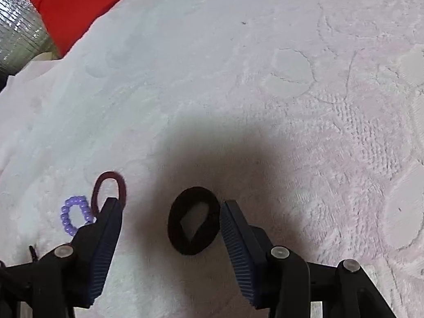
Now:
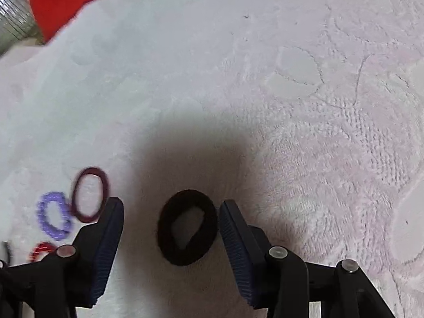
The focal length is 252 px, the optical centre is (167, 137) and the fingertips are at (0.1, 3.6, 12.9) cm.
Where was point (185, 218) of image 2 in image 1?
[192, 212]
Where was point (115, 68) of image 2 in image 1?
[127, 79]
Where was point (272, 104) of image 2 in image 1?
[269, 104]
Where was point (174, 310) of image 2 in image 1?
[186, 296]
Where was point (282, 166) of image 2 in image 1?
[278, 161]
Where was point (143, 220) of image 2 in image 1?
[156, 217]
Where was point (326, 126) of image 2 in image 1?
[319, 121]
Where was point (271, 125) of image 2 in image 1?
[268, 123]
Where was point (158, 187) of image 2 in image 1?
[169, 187]
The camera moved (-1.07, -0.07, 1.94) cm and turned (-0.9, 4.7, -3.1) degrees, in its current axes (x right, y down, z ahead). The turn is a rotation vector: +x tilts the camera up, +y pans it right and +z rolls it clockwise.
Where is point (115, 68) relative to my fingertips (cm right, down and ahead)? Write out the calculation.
Same point in image 1: (127, 79)
Lens distortion: small
Corrected for the turn = (127, 79) rotated by (0.9, -4.7, 3.1) degrees = (109, 71)
Disparity in x = 109 − 115 = -6 px, too small to triangulate
Depth ≈ 28.6 cm
Right of the camera ≈ -6.2 cm
Down from the camera ≈ -8.1 cm
Offset = (right, down, depth) − fingertips = (-6.2, -8.1, 28.6) − (0.1, 3.6, 12.9) = (-6.3, -11.7, 15.7) cm
Would closing now pinch that exact spot? no
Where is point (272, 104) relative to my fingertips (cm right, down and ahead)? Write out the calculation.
Same point in image 1: (269, 104)
Lens distortion: small
Corrected for the turn = (269, 104) rotated by (0.9, -4.7, 3.1) degrees = (248, 106)
Disparity in x = 248 − 272 = -24 px
Pixels from centre = 248 − 167 = 81 px
Depth = (focal length × move right − pixels from centre × move ahead) ÷ disparity = (252 × (-1.07) − 81 × 1.94) ÷ (-24) = (-269.64 − 157.14) ÷ (-24) = -426.78 ÷ (-24) = 17.8 cm
Right of the camera ≈ 7.9 cm
Down from the camera ≈ -2.5 cm
Offset = (right, down, depth) − fingertips = (7.9, -2.5, 17.8) − (0.1, 3.6, 12.9) = (7.8, -6.1, 4.9) cm
Would closing now pinch that exact spot? no
